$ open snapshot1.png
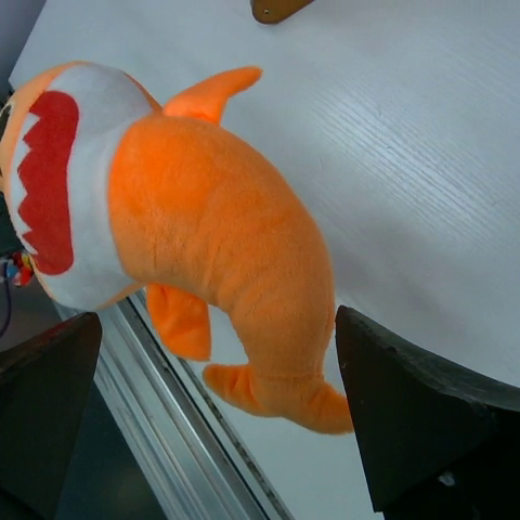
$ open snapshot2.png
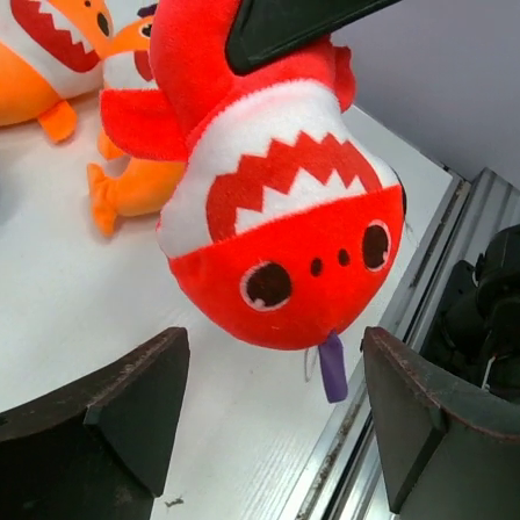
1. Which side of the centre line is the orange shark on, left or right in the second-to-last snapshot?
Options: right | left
left
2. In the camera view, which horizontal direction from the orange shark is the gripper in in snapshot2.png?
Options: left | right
right
